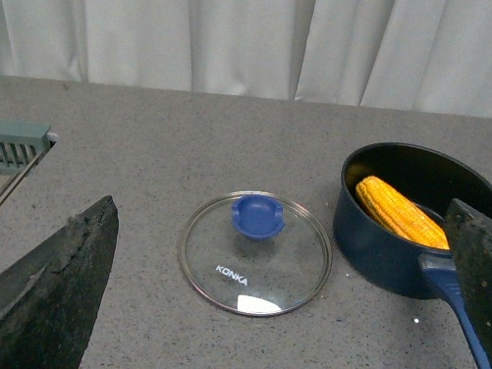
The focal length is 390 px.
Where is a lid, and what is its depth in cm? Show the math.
Pixel: (256, 251)
Edges: (189, 220), (320, 286)
Size in the image = √((320 - 189)² + (286 - 220)²) = 147 px
Real size ≈ 16.6 cm
Distance = focal length × real size / size in the image = 390 × 16.6 / 147 = 44.0 cm
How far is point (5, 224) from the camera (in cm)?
45.6
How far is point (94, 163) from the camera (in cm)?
56.0
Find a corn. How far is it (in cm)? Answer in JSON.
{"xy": [385, 204], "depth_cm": 42.9}
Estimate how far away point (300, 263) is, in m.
0.43
